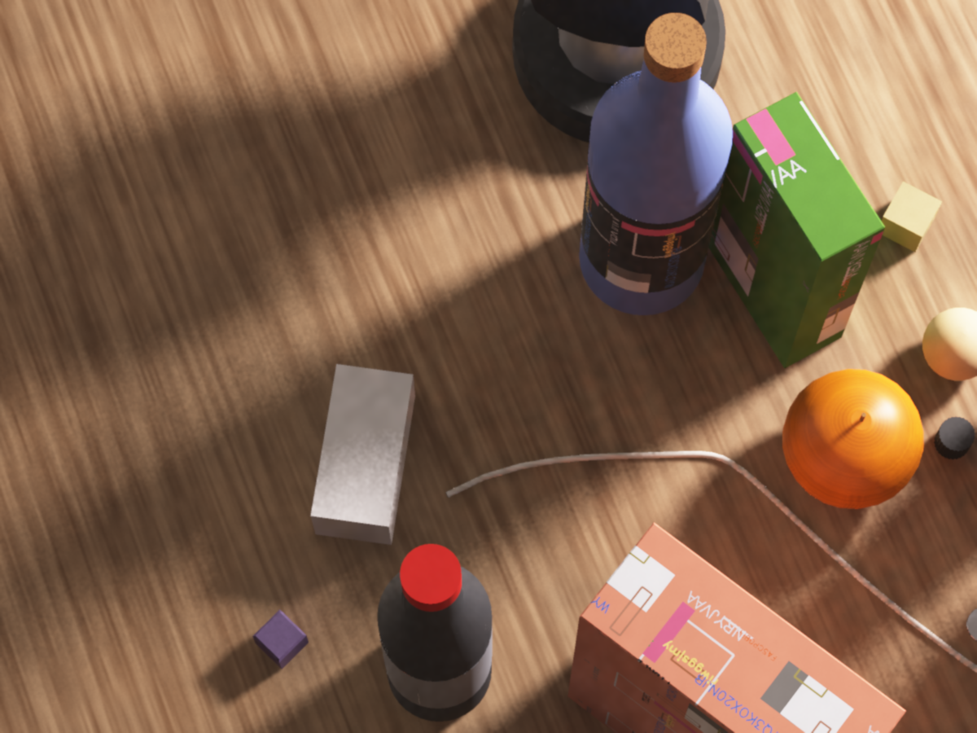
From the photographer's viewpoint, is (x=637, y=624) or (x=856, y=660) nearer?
(x=637, y=624)

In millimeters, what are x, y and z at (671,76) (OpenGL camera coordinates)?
(91, 143, -1296)

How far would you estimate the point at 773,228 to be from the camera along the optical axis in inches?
56.41

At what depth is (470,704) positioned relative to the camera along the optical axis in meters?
1.469

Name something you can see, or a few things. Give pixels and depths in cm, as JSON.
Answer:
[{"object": "box", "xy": [793, 230], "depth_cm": 139.9}, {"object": "block", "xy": [909, 216], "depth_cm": 155.6}]

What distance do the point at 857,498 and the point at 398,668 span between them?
0.287 metres

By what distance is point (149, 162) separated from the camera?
159.6 centimetres

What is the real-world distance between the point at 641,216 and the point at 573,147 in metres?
0.193

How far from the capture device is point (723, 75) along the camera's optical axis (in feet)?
5.294

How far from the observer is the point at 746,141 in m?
1.402

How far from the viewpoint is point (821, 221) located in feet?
4.553

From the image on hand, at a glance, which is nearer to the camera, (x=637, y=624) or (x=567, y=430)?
(x=637, y=624)

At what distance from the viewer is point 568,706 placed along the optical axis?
1.491 m

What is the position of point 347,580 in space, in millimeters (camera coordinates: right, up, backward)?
(-82, -124, -1514)

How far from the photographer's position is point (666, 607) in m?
1.298

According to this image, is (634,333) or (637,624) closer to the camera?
(637,624)

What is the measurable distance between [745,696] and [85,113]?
1.924 feet

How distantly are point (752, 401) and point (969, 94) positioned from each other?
9.55 inches
